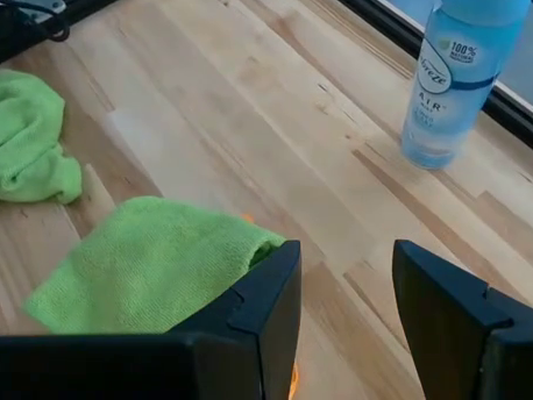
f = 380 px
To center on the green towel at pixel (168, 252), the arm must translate left.
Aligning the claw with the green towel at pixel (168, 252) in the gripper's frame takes 13.3 centimeters to the left and 10.0 centimeters down.
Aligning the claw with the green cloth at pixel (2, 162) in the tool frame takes 32.7 centimeters to the left and 4.9 centimeters down.
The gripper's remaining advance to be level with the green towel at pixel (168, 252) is 17.6 centimeters.
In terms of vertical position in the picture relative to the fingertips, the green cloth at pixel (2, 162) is further up.
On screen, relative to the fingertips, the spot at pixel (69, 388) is lower.
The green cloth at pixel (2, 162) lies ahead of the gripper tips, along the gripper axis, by 26.6 centimeters.
